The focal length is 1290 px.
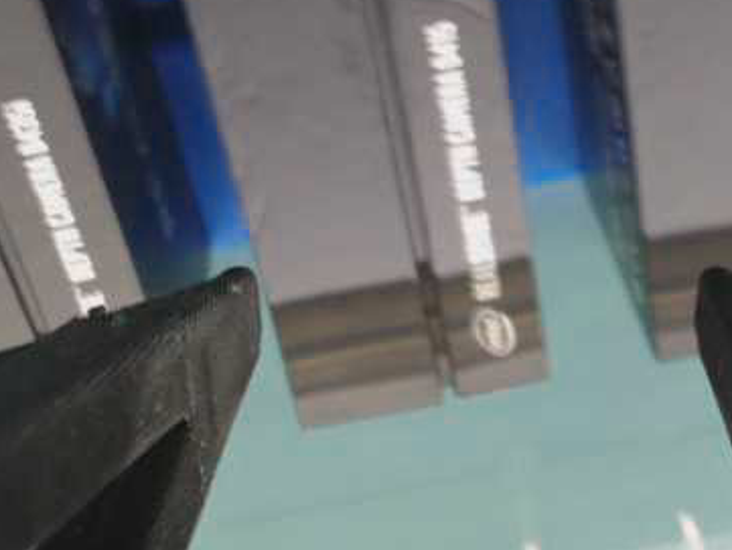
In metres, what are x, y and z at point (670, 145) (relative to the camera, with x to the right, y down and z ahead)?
(0.060, -0.026, 0.252)

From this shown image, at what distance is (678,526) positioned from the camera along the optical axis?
25.0 cm

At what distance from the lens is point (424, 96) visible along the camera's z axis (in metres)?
0.24

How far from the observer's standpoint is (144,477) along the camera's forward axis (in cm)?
14.5

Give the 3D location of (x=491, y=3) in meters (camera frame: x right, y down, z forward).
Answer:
(0.023, -0.050, 0.237)

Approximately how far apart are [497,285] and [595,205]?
78mm

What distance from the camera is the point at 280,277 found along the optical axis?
0.26 meters

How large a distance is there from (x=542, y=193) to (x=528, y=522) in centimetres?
11.8

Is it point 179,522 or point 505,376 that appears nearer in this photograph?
point 179,522

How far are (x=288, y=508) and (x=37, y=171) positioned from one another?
93 millimetres

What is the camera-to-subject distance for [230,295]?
0.17 m

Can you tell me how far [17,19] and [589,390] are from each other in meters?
0.15

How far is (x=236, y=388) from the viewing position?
0.17 m

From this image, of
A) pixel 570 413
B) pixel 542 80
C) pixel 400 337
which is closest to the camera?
pixel 400 337

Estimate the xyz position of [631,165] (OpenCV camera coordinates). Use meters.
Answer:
(0.053, -0.022, 0.256)

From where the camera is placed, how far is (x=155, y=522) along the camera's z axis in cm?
14.2

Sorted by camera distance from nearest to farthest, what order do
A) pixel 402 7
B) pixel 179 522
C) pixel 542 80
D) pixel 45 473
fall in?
1. pixel 45 473
2. pixel 179 522
3. pixel 402 7
4. pixel 542 80

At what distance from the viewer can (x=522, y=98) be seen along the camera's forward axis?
34.4 cm

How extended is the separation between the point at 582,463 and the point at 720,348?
0.13 metres

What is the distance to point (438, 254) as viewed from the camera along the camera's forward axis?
0.26m

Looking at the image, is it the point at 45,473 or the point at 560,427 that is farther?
the point at 560,427

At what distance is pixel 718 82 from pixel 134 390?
6.00 inches

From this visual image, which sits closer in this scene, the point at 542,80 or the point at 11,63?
the point at 11,63
